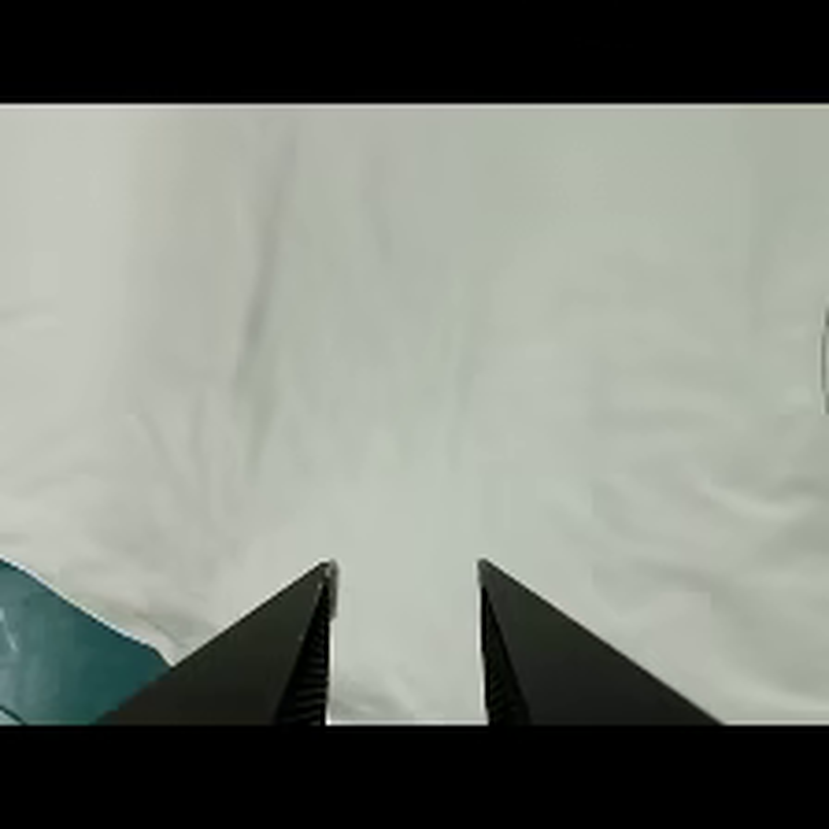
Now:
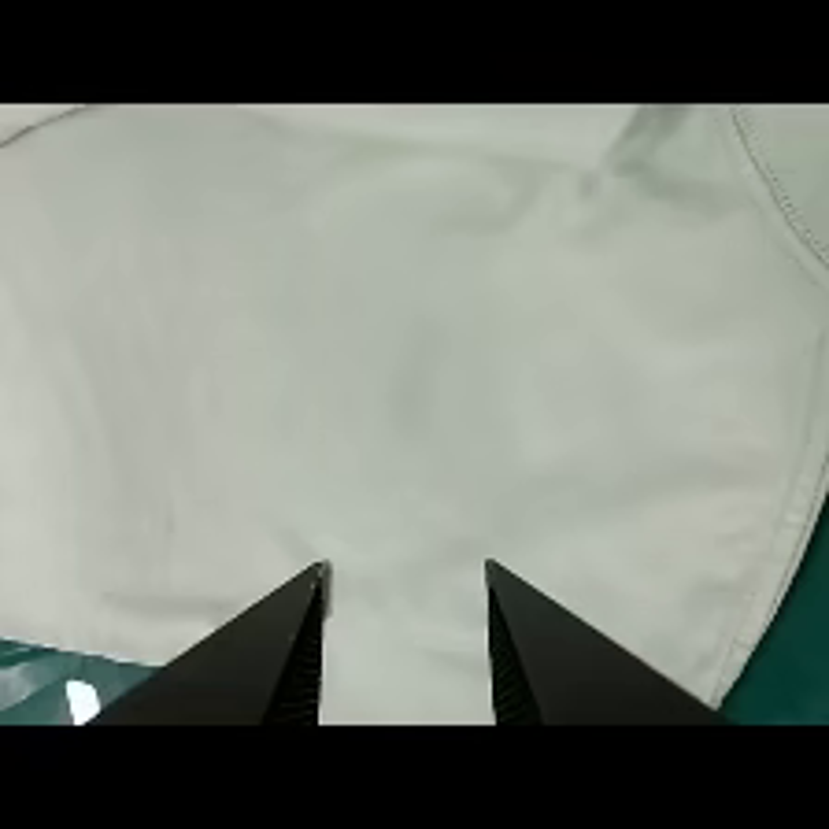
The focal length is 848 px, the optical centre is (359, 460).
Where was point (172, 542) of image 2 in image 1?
[303, 555]
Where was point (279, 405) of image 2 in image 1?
[467, 479]
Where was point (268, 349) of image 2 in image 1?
[477, 428]
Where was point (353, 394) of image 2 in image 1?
[545, 498]
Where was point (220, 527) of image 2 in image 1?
[358, 560]
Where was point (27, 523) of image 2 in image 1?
[158, 483]
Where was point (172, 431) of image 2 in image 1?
[346, 460]
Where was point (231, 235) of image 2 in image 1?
[485, 317]
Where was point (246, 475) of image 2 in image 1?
[405, 526]
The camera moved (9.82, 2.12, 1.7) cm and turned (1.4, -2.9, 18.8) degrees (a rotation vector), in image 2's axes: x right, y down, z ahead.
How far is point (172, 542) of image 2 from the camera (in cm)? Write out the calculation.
Same point in image 1: (303, 555)
Lens distortion: small
Without the rotation = (303, 555) rotated by (-1.4, 2.9, -18.8) degrees = (382, 582)
Shift in x = 382 - 172 = 210 px
Pixels from centre = 382 - 359 = 23 px
Depth = (focal length * move right - pixels from centre * move ahead) / shift = (848 * 9.82 - 23 * 1.7) / 210 = (8327.36 - 39.1) / 210 = 8288.26 / 210 = 39.5 cm
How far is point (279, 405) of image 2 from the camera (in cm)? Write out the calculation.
Same point in image 1: (467, 479)
Lens distortion: small
Without the rotation = (467, 479) rotated by (-1.4, 2.9, -18.8) degrees = (514, 456)
Shift in x = 514 - 279 = 235 px
Pixels from centre = 514 - 359 = 155 px
Depth = (focal length * move right - pixels from centre * move ahead) / shift = (848 * 9.82 - 155 * 1.7) / 235 = (8327.36 - 263.5) / 235 = 8063.86 / 235 = 34.3 cm
